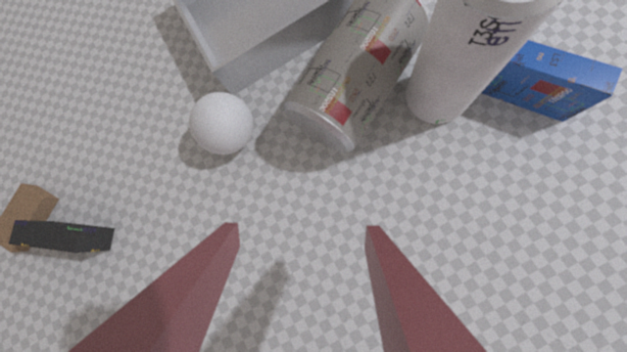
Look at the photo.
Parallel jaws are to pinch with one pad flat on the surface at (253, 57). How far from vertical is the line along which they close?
90°
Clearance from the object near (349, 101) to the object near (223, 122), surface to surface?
3.2 centimeters
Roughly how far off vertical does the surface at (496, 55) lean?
0°
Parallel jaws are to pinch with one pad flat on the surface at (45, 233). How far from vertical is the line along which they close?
0°
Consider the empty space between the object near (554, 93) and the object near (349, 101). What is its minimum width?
5.7 centimeters
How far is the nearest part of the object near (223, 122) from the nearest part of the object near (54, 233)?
12.0 centimeters
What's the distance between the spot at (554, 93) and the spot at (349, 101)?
15.2 centimeters
